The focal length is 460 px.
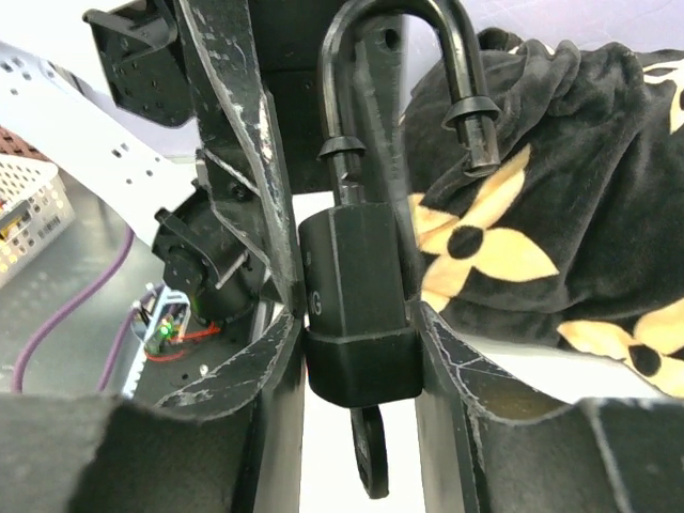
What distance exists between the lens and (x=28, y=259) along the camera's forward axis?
59.7cm

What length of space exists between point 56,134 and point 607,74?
1.531 feet

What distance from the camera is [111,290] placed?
1.835 feet

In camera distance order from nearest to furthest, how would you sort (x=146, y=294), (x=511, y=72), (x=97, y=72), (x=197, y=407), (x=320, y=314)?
(x=197, y=407), (x=320, y=314), (x=97, y=72), (x=511, y=72), (x=146, y=294)

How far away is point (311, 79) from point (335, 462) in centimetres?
32.4

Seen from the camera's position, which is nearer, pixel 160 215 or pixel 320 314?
pixel 320 314

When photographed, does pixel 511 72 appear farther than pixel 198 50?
Yes

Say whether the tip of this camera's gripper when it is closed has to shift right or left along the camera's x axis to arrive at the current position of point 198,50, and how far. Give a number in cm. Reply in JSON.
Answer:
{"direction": "left", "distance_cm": 4.9}

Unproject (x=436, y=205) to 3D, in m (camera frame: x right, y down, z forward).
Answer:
(0.084, -0.045, 0.402)

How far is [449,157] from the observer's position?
41.3 centimetres

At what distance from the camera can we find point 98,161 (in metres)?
0.397

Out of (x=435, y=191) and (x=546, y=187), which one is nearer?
(x=546, y=187)

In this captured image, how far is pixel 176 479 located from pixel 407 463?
371mm

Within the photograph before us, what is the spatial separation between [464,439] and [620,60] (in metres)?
0.450

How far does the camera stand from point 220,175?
0.147 m

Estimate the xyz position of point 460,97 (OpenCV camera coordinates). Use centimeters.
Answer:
(3.3, -4.4, 12.5)

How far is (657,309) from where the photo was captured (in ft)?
1.192

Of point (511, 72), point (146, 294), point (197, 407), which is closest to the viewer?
point (197, 407)

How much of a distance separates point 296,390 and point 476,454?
5.5 centimetres

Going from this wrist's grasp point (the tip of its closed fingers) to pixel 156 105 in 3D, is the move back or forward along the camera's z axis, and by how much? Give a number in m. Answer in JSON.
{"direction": "forward", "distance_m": 0.128}

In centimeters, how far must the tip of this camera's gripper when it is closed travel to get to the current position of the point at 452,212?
27.2

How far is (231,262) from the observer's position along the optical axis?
0.418 m

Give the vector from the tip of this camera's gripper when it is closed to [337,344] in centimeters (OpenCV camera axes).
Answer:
(-0.8, 0.4, -3.9)

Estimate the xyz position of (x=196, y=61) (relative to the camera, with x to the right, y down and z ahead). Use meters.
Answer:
(-0.044, -0.059, 0.142)

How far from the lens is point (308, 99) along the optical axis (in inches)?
6.91

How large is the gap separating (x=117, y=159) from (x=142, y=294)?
0.651 feet

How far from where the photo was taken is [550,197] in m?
0.369
